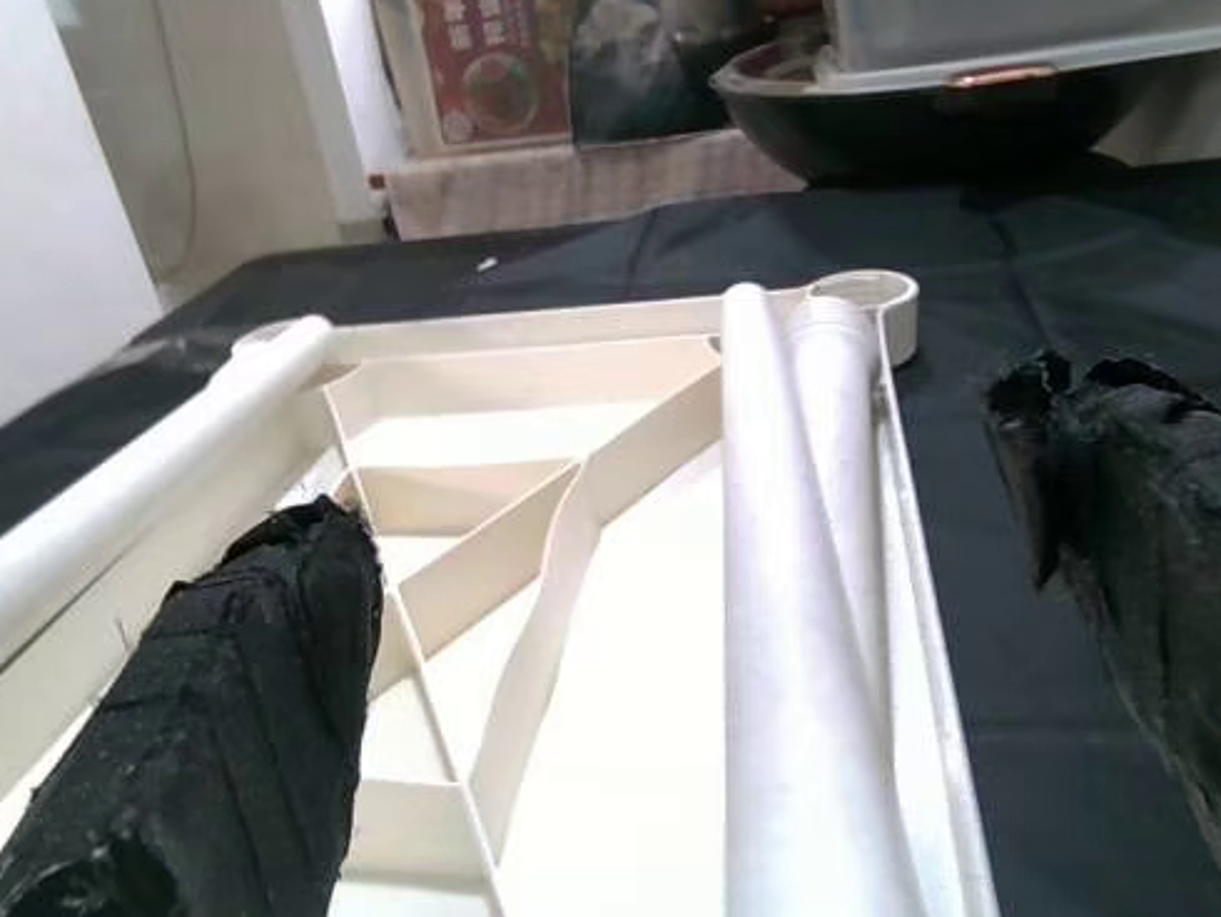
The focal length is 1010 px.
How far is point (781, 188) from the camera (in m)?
1.093
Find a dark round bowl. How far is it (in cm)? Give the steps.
Position in the image: (995, 123)
Opposite edges: (732, 110), (1113, 128)
Apparent size = sqrt((1113 - 732)**2 + (128 - 110)**2) = 381 px
Actual size ~ 28.6 cm
Distance from the camera = focal length * actual size / apparent size = 1010 * 28.6 / 381 = 75.8 cm
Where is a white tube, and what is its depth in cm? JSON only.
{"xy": [826, 905], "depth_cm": 16.4}
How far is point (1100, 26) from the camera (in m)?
0.657
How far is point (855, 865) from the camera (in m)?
0.172
